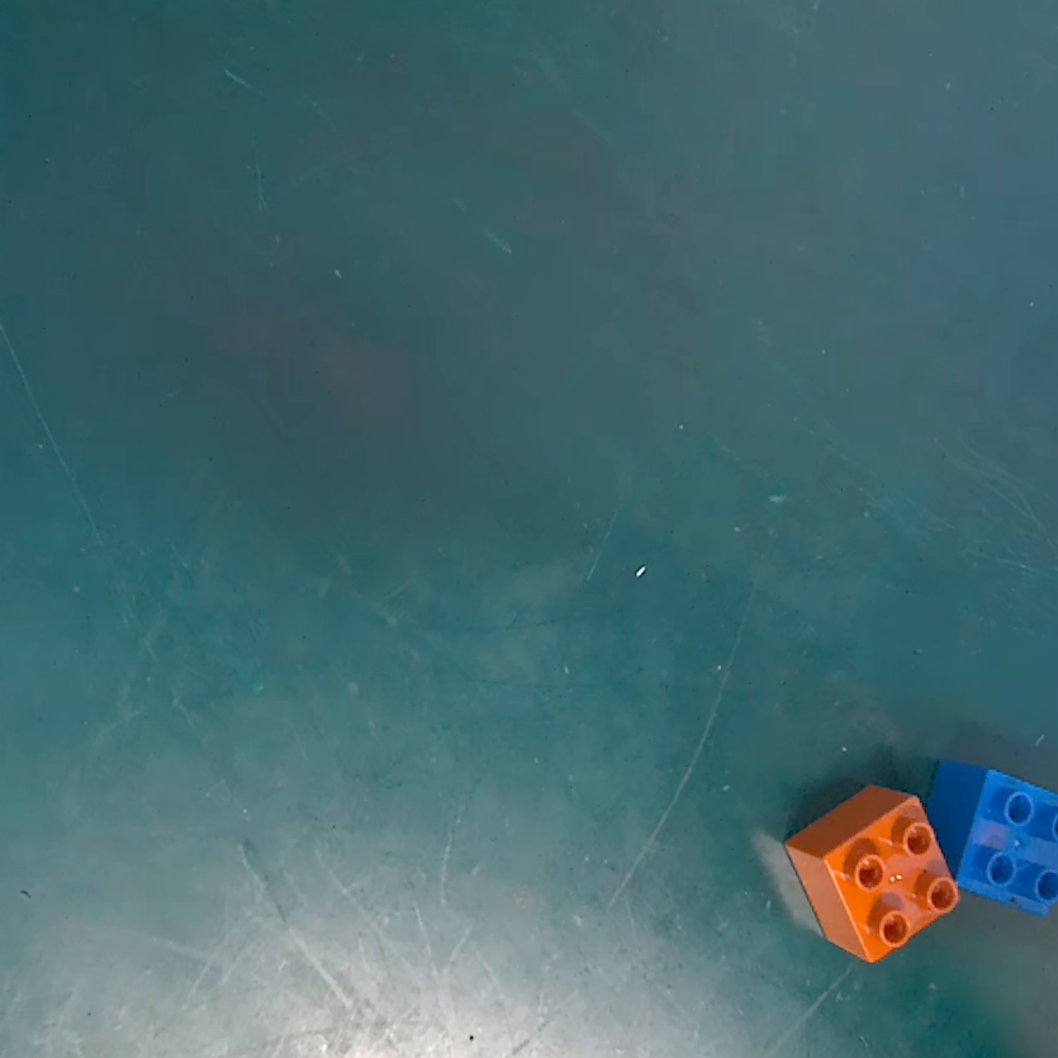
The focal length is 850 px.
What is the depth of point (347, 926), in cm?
21.5
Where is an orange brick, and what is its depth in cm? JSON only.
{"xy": [867, 855], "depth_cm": 21.9}
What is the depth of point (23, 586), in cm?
19.8
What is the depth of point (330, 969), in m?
0.215
